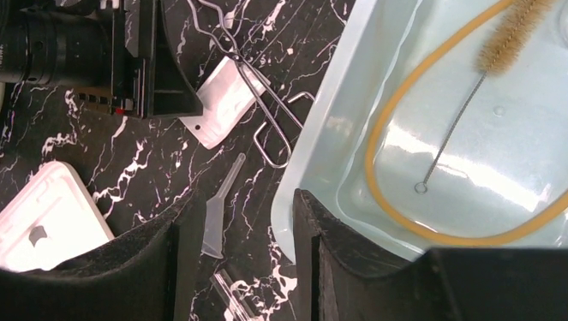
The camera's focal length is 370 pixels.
(1) Which one is more in the foreground, the spot at pixel column 70, row 216 or the spot at pixel column 282, row 300?
Solution: The spot at pixel column 282, row 300
(2) Find the depth of the spot at pixel column 396, row 232.
Solution: 32.8 cm
(3) I'd like to know the distance between the spot at pixel column 113, row 21 and the spot at pixel column 70, row 216.
Solution: 28.4 cm
(4) From the camera, how far is the spot at pixel column 412, row 247?
Solution: 31.5 cm
(5) How far is the spot at pixel column 16, row 168 from me, looking through this camera?
Solution: 49.7 cm
(6) Determine whether the spot at pixel column 23, row 8 is positioned farther from the camera than the spot at pixel column 113, row 21.
Solution: No
